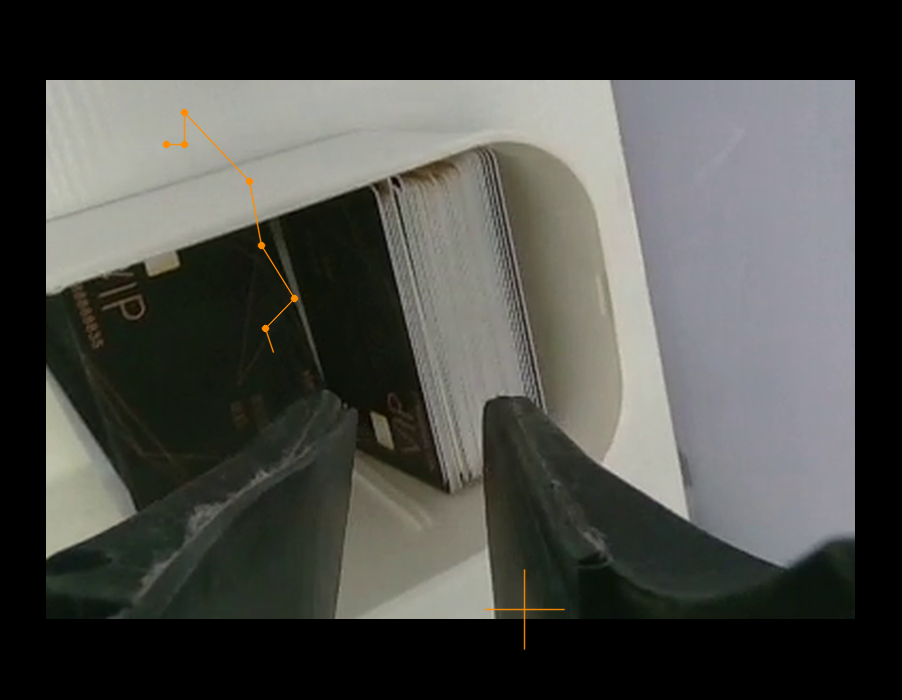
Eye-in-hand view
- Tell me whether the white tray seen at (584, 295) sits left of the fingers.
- Nope.
